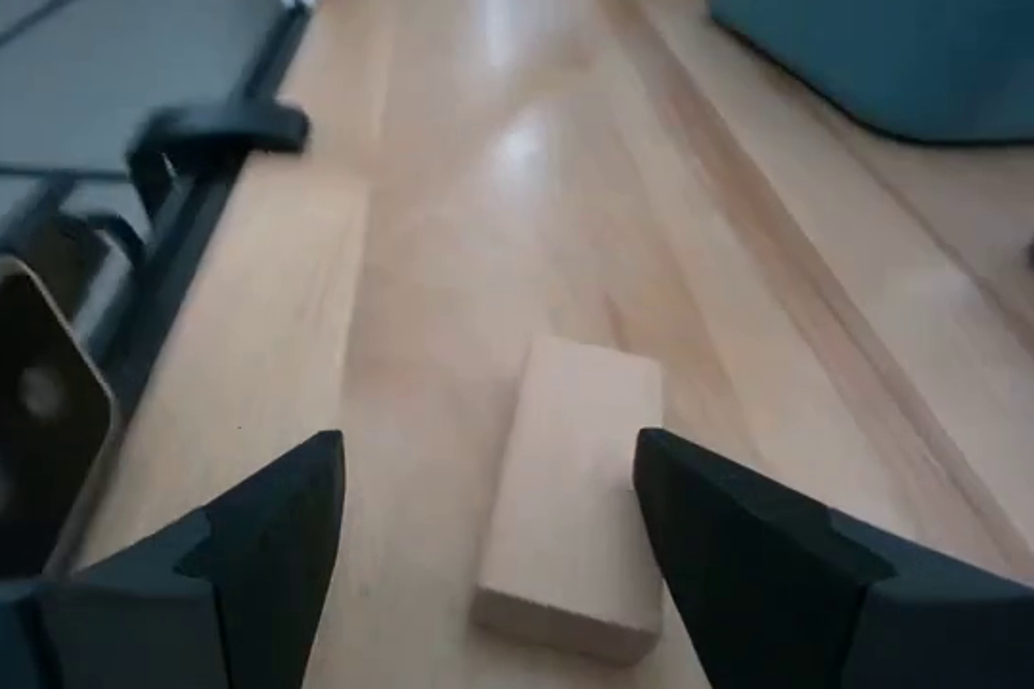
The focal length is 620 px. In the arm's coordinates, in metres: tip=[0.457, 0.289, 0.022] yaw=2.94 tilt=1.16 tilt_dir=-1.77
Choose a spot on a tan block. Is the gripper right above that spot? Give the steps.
Tan block: at (577, 487)
Spot straight below the gripper: (486, 483)
Error right in the image ≈ 0.017 m
Error up in the image ≈ -0.002 m
Image right, in the arm's axes = (cos(yaw), sin(yaw)) = (cos(2.94), sin(2.94)) = (-0.980, 0.200)
Image up, in the arm's axes = (-sin(yaw), cos(yaw)) = (-0.200, -0.980)
Move = error right × image right + error up × image up = 0.017 × (-0.980, 0.200) + (-0.002) × (-0.200, -0.980) = (-0.016, 0.005) m
Goal = tip + move = (0.457, 0.289) + (-0.016, 0.005) = (0.441, 0.294) m
Distance to move = √((-0.016)² + 0.005²) = 0.017 m
Lined up (within 0.02 m)? 0.017 < 0.02, so yes
